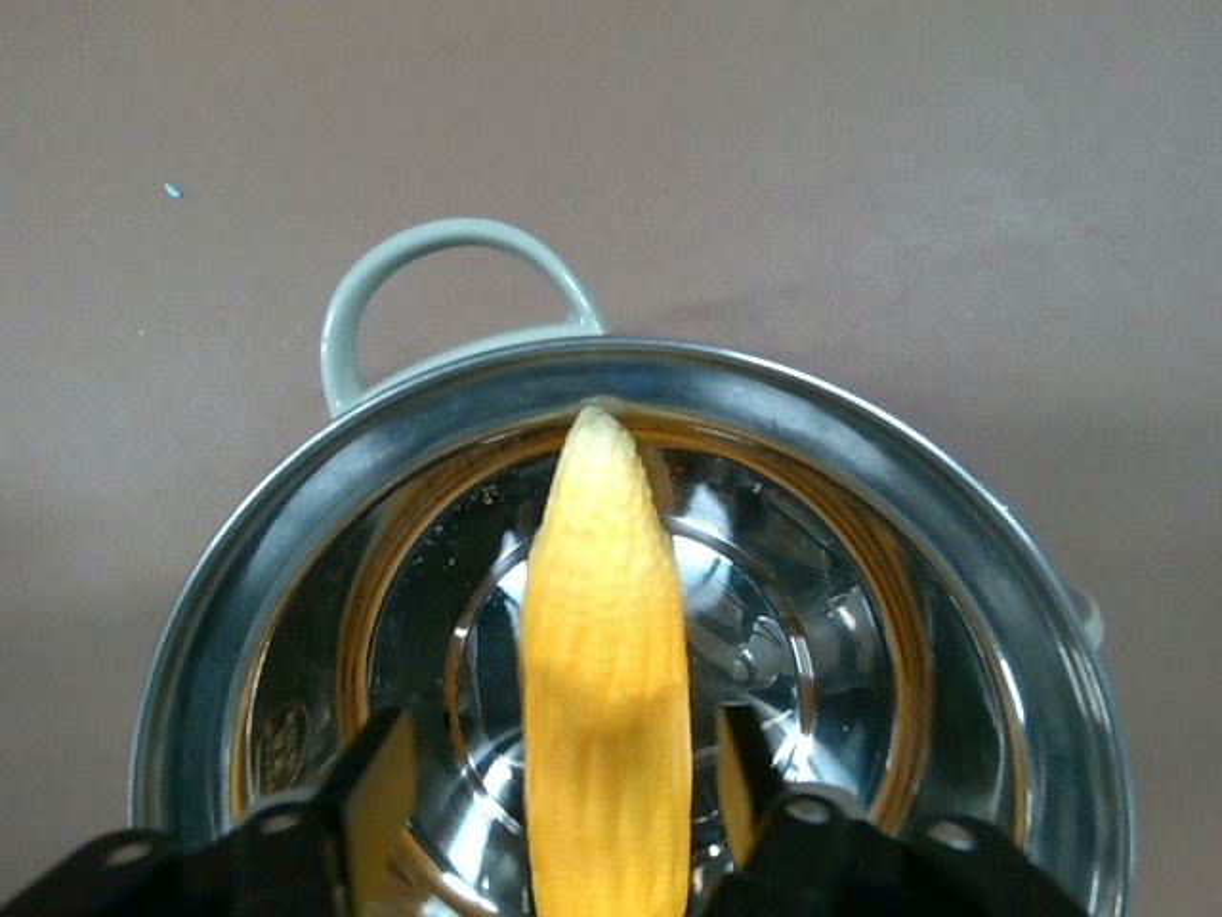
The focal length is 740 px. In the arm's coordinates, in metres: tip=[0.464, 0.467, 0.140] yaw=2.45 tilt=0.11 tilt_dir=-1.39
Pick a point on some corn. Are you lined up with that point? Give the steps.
Corn: pixel (608, 629)
Spot straight below the gripper: (572, 714)
Gap right in the picture: about 0.009 m
Gap up in the picture: about 0.020 m
Picture right, in the arm's axes = (cos(yaw), sin(yaw)) = (cos(2.45), sin(2.45)) = (-0.770, 0.638)
Picture up, in the arm's axes = (-sin(yaw), cos(yaw)) = (-0.638, -0.770)
Move = gap right * picture right + gap up * picture up = 0.009 * (-0.770, 0.638) + 0.020 * (-0.638, -0.770) = (-0.020, -0.010) m
Target = tip + move = (0.464, 0.467) + (-0.020, -0.010) = (0.444, 0.457) m
Distance to move = sqrt((-0.020)^2 + (-0.010)^2) = 0.022 m
Lined up (within 0.02 m)? 0.022 >= 0.02, so no
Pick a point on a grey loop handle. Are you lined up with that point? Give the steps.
Grey loop handle: pixel (449, 287)
Spot straight below the gripper: (572, 714)
Gap right in the picture: about -0.063 m
Gap up in the picture: about 0.123 m
Picture right, in the arm's axes = (cos(yaw), sin(yaw)) = (cos(2.45), sin(2.45)) = (-0.770, 0.638)
Picture up, in the arm's axes = (-sin(yaw), cos(yaw)) = (-0.638, -0.770)
Move = gap right * picture right + gap up * picture up = -0.063 * (-0.770, 0.638) + 0.123 * (-0.638, -0.770) = (-0.030, -0.135) m
Target = tip + move = (0.464, 0.467) + (-0.030, -0.135) = (0.434, 0.332) m
Distance to move = sqrt((-0.030)^2 + (-0.135)^2) = 0.138 m
Lined up (within 0.02 m)? 0.138 >= 0.02, so no
